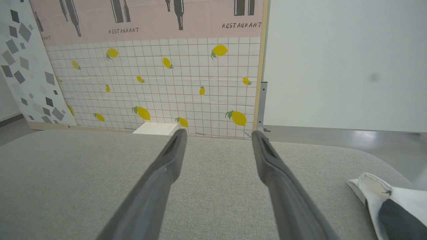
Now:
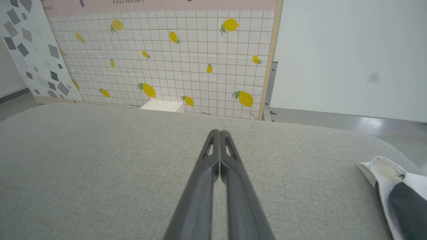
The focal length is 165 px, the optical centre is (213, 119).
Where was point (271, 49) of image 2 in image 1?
[260, 70]
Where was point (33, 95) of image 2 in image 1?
[27, 120]
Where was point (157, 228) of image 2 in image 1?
out of view
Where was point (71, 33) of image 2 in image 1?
[68, 61]
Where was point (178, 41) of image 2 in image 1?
[172, 66]
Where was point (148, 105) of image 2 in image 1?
[142, 128]
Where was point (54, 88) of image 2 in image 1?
[48, 114]
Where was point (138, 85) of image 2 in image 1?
[133, 108]
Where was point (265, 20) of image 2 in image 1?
[252, 45]
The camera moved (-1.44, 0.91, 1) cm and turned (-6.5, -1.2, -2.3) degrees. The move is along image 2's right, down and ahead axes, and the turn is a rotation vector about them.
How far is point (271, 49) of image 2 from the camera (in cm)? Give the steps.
Match in image 1: (260, 70)
Lens distortion: small
Without the rotation = (260, 70) rotated by (6.5, 1.2, 2.3) degrees = (268, 51)
Disparity in x = 268 - 271 = -3 px, too small to triangulate
Depth: about 76.1 cm
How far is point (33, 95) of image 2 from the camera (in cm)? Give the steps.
Match in image 1: (27, 120)
Lens distortion: too large to triangulate
Depth: about 131.1 cm
